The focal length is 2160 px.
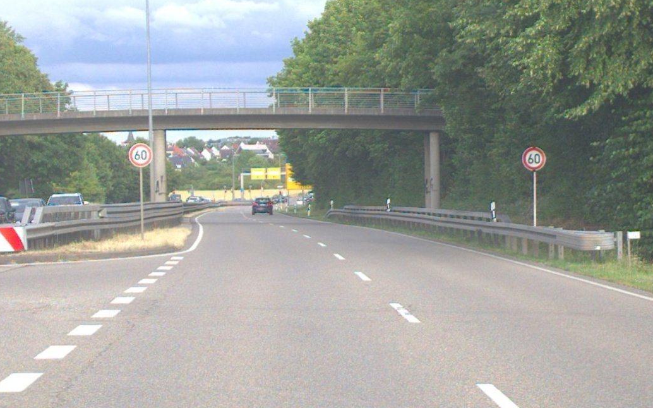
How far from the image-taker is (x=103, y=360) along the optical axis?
19064mm

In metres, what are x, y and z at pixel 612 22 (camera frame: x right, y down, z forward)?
(6.26, -3.94, 47.40)

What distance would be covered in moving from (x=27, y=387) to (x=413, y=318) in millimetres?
9734

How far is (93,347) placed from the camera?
20671mm

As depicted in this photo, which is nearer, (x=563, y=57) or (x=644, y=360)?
(x=644, y=360)

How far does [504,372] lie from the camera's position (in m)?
18.1

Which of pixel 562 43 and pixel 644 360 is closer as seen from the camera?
pixel 644 360

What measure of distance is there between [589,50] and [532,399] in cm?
3330

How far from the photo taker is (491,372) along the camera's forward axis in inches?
712

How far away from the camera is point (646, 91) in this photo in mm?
47620

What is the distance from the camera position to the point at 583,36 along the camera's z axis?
48.2 metres

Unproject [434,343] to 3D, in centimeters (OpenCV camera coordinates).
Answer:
(106, 138, 2143)

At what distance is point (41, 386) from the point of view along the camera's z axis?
16.5 metres

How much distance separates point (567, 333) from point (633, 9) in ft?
80.0

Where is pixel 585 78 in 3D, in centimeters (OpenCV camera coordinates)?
(592, -286, 4961)

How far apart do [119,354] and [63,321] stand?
510 centimetres

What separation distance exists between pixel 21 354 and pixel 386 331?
4.51 metres

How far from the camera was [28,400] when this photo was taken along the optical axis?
15.4m

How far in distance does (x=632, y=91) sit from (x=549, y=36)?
2.21 m

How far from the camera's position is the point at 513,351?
20341 mm
